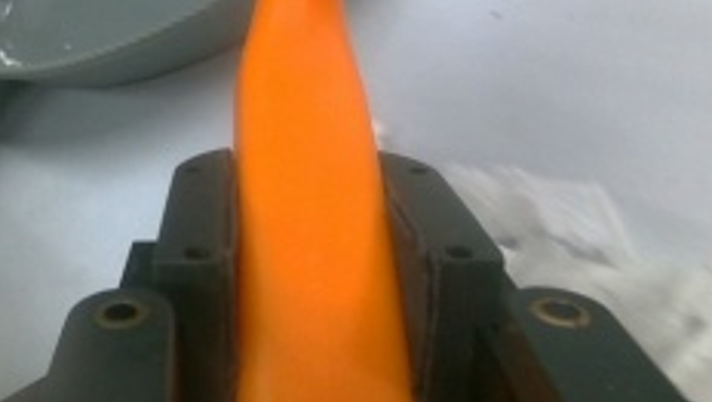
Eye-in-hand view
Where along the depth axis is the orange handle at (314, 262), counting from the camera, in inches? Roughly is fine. approximately 3 in
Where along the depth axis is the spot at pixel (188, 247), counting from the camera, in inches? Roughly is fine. approximately 3 in
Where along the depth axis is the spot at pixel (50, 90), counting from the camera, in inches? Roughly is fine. approximately 9 in
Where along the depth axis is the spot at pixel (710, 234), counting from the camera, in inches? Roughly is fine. approximately 6 in
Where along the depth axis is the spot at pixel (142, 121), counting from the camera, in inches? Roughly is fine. approximately 8 in
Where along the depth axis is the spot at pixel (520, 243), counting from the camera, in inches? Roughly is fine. approximately 6 in
